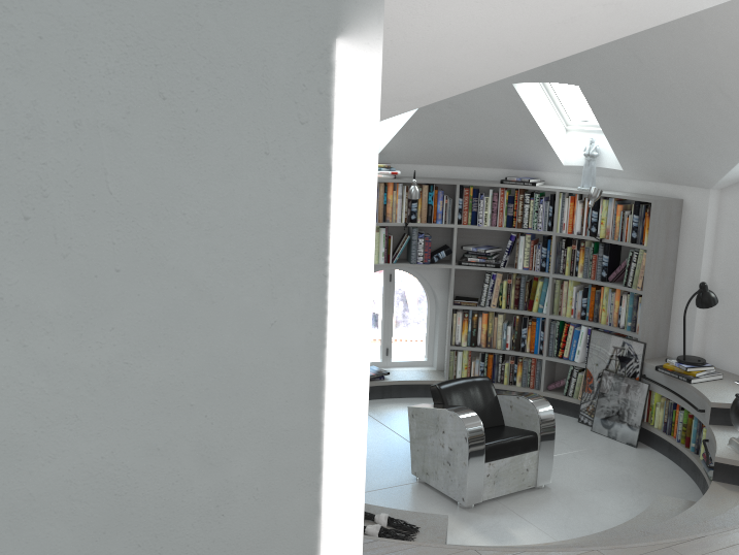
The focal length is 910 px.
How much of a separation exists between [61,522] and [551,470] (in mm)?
4634

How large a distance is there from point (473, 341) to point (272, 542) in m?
5.73

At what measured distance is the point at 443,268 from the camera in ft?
28.7

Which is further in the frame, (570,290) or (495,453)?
(570,290)

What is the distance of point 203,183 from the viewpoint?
2633mm

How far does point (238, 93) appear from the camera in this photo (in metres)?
2.63

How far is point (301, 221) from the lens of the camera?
9.17 feet

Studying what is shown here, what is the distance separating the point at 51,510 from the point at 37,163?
96cm

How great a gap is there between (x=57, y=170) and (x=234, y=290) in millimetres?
596

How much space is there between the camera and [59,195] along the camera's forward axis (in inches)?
96.9

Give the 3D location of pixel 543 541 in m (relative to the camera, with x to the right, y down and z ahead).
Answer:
(1.13, 1.70, 5.82)

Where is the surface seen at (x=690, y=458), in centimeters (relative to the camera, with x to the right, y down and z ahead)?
(249, 141, 694)

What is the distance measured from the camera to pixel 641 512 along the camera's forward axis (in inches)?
247

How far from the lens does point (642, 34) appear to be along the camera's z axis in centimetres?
566

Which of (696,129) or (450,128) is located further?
(450,128)

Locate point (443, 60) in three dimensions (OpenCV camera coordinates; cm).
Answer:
(32, -94, 396)

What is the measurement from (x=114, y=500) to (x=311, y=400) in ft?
2.14

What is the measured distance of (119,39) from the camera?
2.46 metres

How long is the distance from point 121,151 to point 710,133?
4.98 metres

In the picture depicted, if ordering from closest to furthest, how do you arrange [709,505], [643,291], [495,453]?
[709,505], [495,453], [643,291]

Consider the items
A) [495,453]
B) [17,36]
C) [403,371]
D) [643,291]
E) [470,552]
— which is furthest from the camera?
[403,371]

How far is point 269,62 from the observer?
2657 mm

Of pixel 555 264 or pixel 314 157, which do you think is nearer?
pixel 314 157
